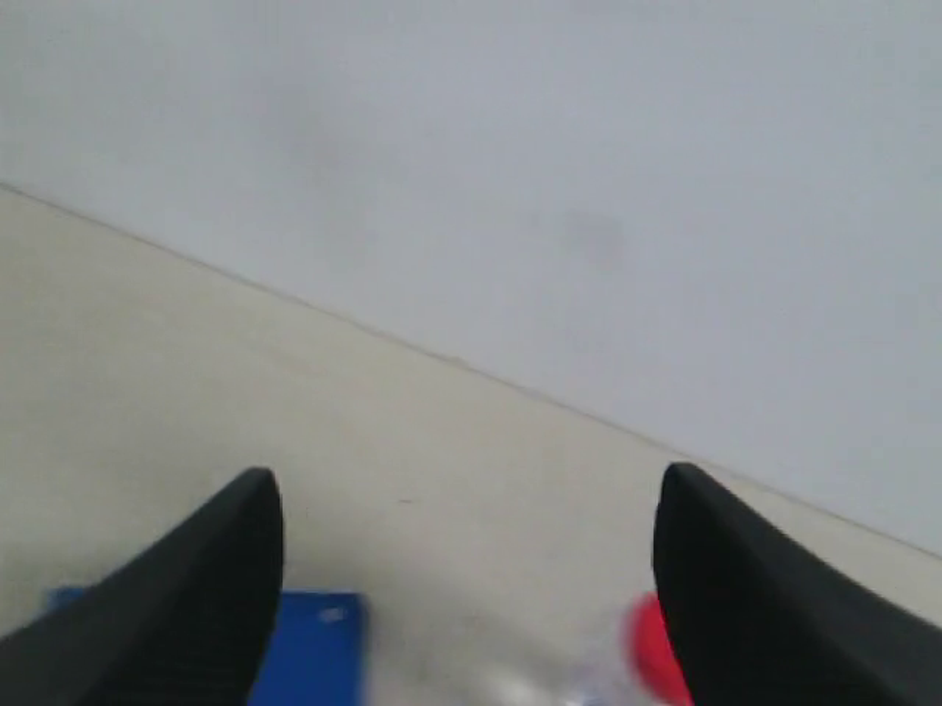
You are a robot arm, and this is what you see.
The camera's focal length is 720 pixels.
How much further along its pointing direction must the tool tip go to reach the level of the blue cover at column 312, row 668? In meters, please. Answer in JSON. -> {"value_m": 0.228}
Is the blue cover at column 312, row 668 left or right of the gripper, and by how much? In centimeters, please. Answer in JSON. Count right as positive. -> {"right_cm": -8.8}
